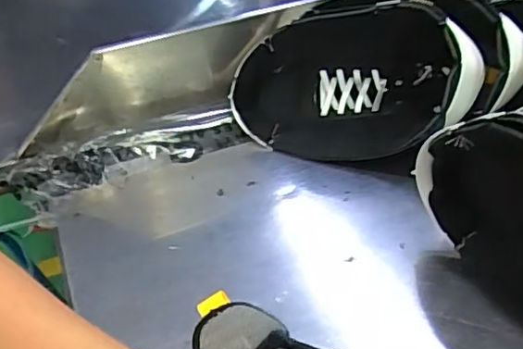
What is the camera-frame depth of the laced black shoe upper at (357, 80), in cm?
57.4
